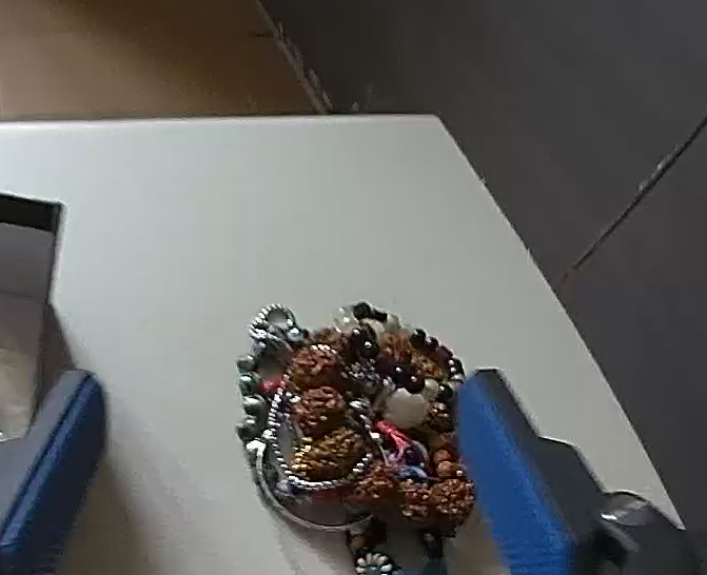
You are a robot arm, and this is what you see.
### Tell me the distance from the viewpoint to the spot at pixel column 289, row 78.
1143 millimetres.

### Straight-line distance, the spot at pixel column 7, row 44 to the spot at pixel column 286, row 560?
1011 millimetres.

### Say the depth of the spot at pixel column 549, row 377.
321 millimetres.

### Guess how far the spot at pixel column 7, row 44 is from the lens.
911 millimetres.

